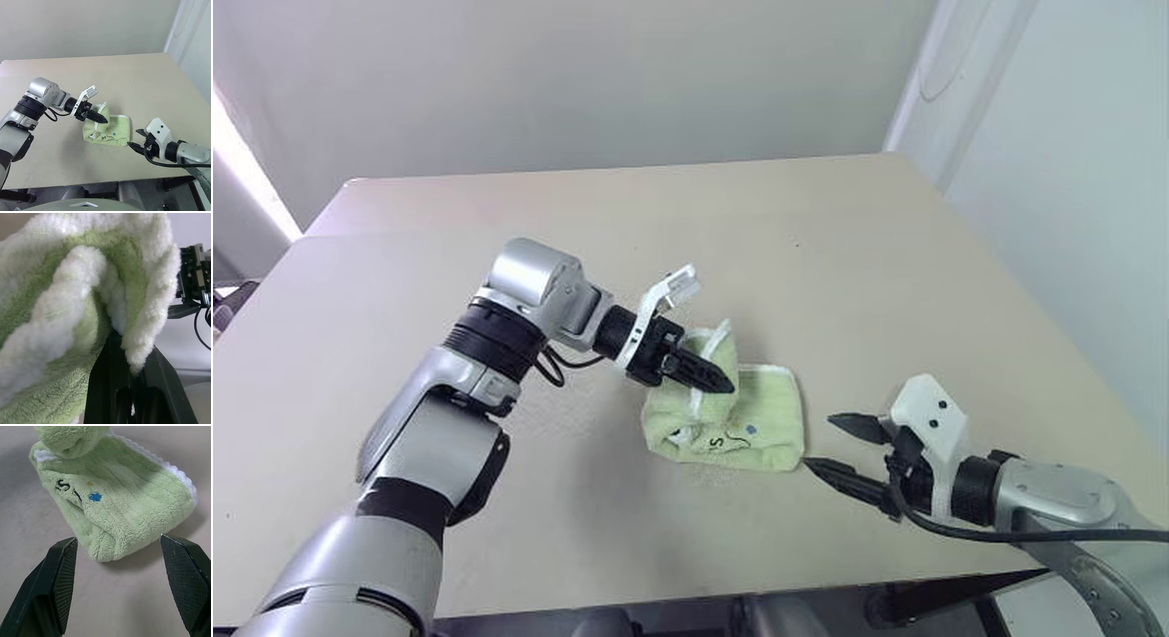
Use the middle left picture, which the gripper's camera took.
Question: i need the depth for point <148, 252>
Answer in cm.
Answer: 5.8 centimeters

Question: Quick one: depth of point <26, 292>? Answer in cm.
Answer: 6.5 centimeters

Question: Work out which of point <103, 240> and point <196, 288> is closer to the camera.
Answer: Point <103, 240>

